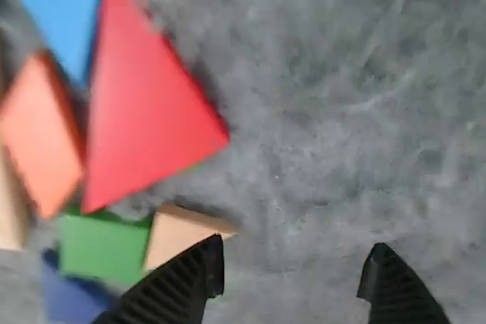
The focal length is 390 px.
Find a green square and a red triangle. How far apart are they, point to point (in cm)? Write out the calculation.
Green square: at (104, 247), depth ≈ 17.4 cm
Red triangle: at (154, 123), depth ≈ 14.3 cm
Difference across the image ≈ 5.9 cm
Depth difference = 17.4 − 14.3 = 3.1 cm
Straight-line distance = √(difference across the image² + depth difference²) = √(5.9² + 3.1²) = 6.7 cm
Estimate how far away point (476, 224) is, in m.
0.167
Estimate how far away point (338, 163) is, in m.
0.156
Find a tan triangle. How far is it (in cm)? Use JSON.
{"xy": [179, 227], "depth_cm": 16.9}
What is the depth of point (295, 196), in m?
0.166
